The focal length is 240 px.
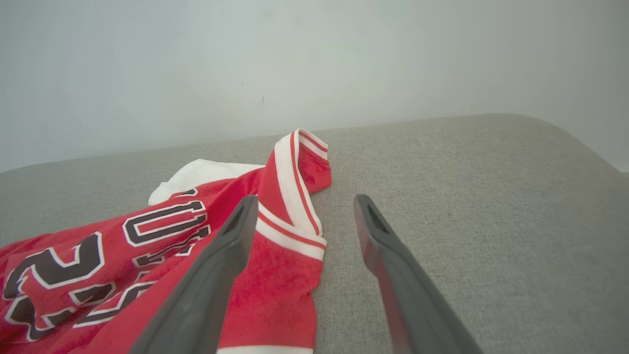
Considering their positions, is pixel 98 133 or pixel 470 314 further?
pixel 98 133

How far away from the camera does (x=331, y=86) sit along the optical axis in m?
0.441

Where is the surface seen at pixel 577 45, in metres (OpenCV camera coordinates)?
(0.460, -0.229, 0.390)

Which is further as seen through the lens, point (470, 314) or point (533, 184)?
point (533, 184)

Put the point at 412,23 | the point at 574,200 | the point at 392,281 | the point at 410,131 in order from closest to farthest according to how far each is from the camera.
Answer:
1. the point at 392,281
2. the point at 574,200
3. the point at 410,131
4. the point at 412,23

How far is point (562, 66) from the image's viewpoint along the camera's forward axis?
0.415 metres

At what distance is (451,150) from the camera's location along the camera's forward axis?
277mm

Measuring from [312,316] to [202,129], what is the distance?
18.09 inches

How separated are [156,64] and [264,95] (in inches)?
7.50

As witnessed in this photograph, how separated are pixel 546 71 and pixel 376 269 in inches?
22.67

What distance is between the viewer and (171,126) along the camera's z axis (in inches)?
19.44

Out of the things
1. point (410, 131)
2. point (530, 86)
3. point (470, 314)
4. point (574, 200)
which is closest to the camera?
point (470, 314)

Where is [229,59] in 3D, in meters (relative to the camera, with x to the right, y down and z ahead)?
(-0.144, -0.198, 0.407)

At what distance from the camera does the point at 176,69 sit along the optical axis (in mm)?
417

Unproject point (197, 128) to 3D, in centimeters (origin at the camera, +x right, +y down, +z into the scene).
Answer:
(-24.2, -10.0, 49.9)

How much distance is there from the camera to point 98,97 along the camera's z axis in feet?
1.486

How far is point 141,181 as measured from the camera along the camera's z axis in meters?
0.252

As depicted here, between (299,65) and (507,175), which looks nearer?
(507,175)

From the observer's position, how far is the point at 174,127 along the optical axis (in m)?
0.495

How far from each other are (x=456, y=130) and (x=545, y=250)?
178 mm

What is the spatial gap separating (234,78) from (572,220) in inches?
19.09

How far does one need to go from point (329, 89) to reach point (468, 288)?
0.377 meters

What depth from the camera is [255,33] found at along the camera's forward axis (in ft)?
1.252
